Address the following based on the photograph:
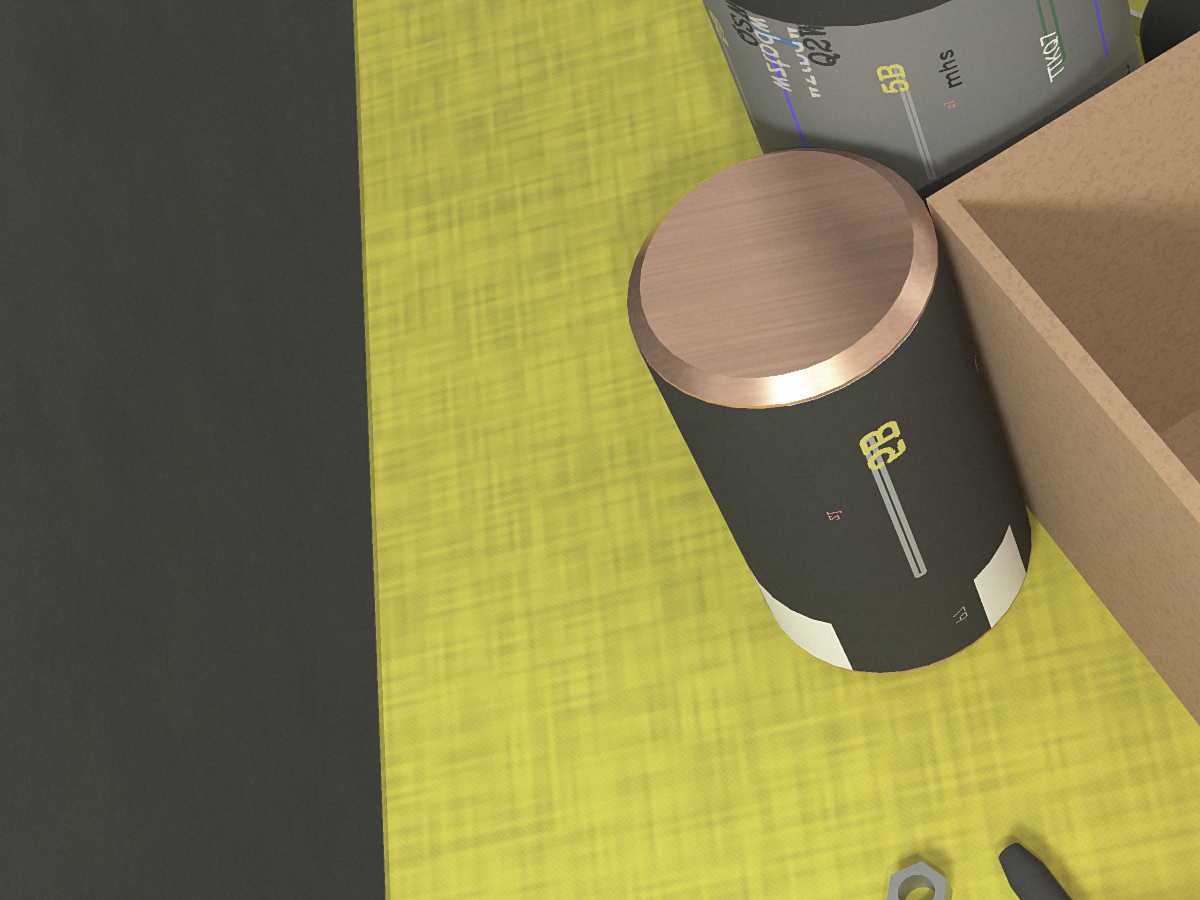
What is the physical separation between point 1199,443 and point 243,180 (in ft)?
2.123

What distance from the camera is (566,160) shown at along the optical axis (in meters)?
0.733

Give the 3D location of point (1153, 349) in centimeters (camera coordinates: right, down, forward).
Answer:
(12.7, -2.3, 59.5)

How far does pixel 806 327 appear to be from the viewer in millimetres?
519

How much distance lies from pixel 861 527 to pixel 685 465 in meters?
0.114

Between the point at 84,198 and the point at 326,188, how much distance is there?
329 millimetres

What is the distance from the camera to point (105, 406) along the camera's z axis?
949 mm

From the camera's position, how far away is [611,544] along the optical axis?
65.5cm

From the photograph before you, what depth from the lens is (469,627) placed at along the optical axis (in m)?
0.654

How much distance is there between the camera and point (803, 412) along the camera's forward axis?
0.518 m

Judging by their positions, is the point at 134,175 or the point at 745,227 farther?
the point at 134,175

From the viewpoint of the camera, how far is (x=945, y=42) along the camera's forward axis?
0.519 m

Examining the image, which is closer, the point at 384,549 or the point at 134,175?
the point at 384,549

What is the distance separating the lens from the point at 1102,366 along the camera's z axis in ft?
1.938

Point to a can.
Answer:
(835, 405)

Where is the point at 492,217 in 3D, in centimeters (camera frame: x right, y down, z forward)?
(-3.0, -6.6, 72.9)

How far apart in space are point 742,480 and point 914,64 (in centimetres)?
9.4

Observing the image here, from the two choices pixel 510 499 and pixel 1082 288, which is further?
pixel 510 499
